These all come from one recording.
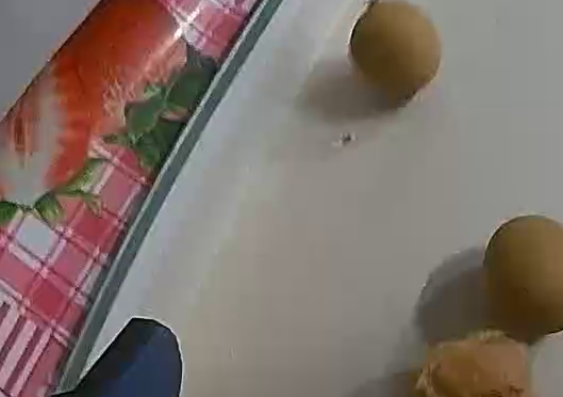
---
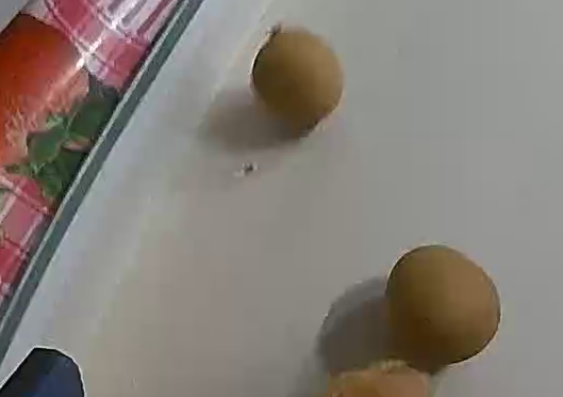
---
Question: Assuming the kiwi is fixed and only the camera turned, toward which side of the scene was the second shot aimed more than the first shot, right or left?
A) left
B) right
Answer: B

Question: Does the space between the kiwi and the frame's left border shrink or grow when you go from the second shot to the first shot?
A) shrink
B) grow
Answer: B

